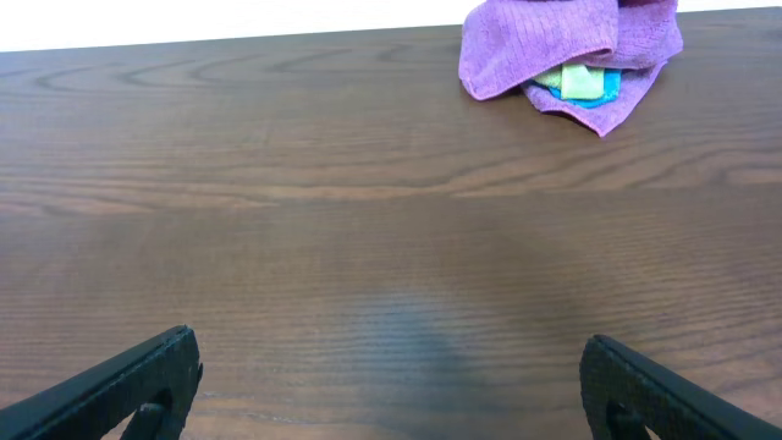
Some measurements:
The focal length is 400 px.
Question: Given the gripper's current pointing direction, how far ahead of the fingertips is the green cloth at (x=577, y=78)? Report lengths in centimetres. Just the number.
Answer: 31.8

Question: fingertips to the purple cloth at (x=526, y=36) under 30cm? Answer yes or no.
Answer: No

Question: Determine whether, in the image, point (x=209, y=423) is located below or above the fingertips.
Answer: Below

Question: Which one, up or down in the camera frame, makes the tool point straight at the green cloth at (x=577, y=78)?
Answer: up

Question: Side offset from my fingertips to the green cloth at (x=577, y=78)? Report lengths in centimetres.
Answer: right: 17.5

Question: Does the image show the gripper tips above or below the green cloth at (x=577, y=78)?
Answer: Below

